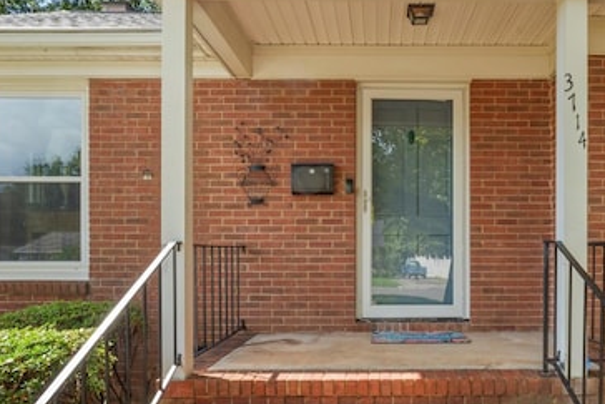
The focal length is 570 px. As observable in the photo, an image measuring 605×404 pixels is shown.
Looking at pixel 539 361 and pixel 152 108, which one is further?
pixel 152 108

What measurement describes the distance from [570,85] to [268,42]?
95.4 inches

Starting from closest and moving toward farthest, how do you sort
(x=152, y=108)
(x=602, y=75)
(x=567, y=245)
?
(x=567, y=245) → (x=602, y=75) → (x=152, y=108)

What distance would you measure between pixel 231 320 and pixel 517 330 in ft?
7.59

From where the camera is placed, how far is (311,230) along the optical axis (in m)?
4.64

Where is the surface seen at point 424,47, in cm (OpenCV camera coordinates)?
(98, -123, 448)

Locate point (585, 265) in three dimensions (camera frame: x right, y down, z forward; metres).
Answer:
(1.60, 0.36, 2.99)

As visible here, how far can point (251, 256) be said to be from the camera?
15.4ft

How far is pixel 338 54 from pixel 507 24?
4.43 ft

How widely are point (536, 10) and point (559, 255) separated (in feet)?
5.47

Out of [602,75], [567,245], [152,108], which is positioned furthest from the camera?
[152,108]

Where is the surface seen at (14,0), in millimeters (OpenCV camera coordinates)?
(-6453, -4548, 14221)

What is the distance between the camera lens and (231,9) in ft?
12.7

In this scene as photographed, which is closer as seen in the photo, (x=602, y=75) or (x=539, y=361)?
(x=539, y=361)

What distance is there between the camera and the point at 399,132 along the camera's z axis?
184 inches

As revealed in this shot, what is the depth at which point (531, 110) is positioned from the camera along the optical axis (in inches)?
174

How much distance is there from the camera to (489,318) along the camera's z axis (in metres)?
4.38

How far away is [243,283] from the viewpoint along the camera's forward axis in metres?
4.70

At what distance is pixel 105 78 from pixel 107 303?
1.83 m

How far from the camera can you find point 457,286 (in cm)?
453

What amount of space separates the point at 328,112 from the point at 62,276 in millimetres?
2610

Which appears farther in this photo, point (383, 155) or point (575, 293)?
point (383, 155)

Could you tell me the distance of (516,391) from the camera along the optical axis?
9.54 ft
